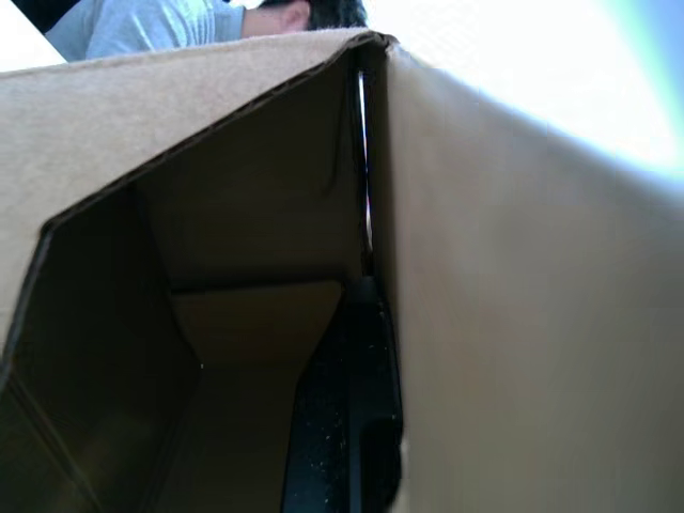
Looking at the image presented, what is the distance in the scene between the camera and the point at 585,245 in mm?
45

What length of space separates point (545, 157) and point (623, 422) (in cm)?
2.9

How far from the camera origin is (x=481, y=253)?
64 mm

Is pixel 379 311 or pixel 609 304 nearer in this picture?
pixel 609 304

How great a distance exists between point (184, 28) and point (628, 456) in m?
1.00

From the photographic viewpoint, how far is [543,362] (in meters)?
0.05

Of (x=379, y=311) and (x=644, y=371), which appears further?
(x=379, y=311)

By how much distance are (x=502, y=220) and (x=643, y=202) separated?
0.075ft

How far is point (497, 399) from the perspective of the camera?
6.1cm

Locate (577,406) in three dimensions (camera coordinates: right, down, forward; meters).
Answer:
(0.027, 0.017, 0.048)

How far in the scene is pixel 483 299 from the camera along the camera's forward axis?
0.06 meters

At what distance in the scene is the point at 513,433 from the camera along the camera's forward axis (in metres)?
0.06

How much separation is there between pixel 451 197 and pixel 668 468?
0.04 metres

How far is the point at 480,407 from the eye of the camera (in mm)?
64

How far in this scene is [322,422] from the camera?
0.06 metres

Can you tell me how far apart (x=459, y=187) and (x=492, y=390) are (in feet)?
0.10

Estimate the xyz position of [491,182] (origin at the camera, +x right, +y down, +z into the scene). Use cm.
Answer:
(2.1, -1.0, 6.0)

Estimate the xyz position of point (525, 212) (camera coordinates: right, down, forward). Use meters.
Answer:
(0.024, -0.006, 0.055)

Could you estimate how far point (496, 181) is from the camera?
2.33 inches

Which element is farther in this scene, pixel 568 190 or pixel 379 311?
pixel 379 311
